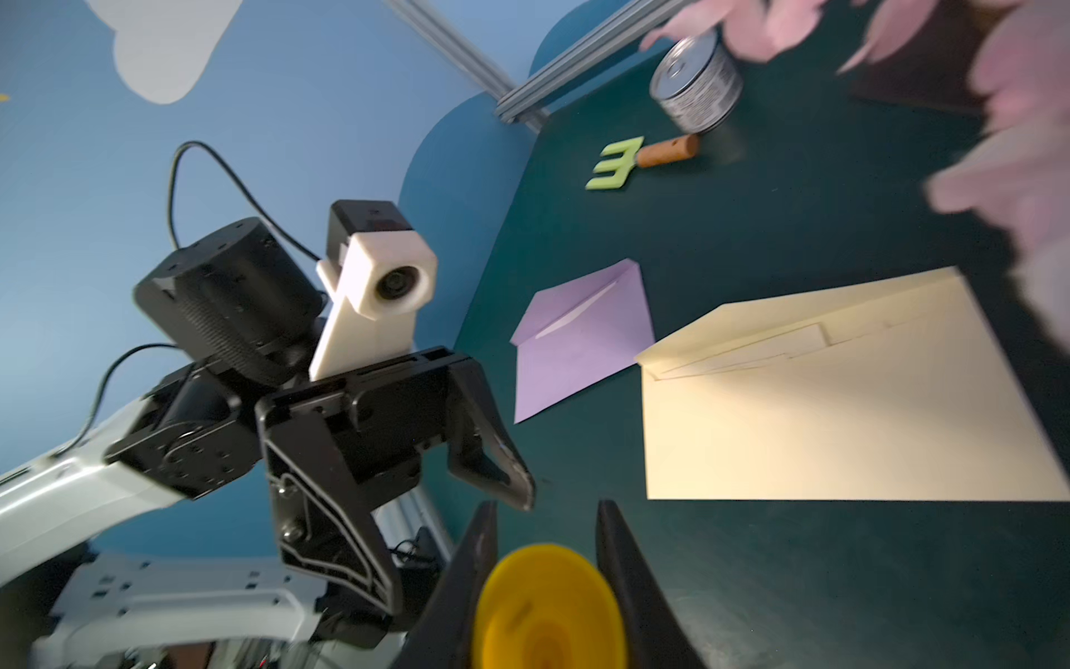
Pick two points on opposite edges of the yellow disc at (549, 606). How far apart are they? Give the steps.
Physical size ~ 2.6 cm
Opposite edges: (477, 606), (617, 606)
Size in pixels = 617 - 477 = 140 px
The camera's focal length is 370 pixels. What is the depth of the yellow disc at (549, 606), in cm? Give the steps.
Depth = focal length * physical size / size in pixels = 370 * 2.6 / 140 = 6.9 cm
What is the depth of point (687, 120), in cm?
42.6
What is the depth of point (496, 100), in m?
0.757
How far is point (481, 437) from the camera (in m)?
0.213
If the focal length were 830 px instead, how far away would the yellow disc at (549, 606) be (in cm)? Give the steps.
Depth = focal length * physical size / size in pixels = 830 * 2.6 / 140 = 15.4 cm
